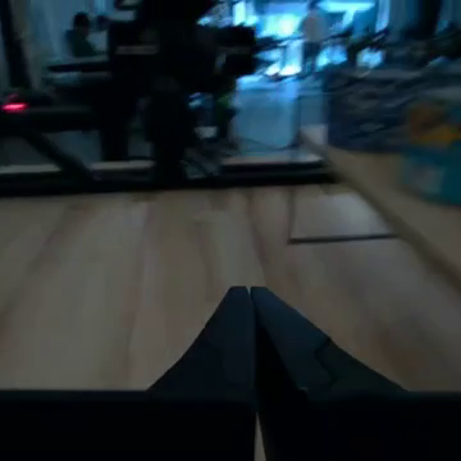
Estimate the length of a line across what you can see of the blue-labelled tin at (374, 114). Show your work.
Physical size: about 7.0 cm
Endpoints: (374, 151), (376, 69)
Size in the image = sqrt((376 - 374)^2 + (151 - 69)^2) = 82 px
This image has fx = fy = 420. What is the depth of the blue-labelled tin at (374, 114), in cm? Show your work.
Distance = focal length * physical size / size in the image = 420 * 7.0 / 82 = 35.9 cm
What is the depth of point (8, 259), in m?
0.51
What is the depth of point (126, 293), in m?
0.44
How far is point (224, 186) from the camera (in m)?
0.73
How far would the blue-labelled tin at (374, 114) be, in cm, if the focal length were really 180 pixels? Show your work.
Distance = focal length * physical size / size in the image = 180 * 7.0 / 82 = 15.4 cm
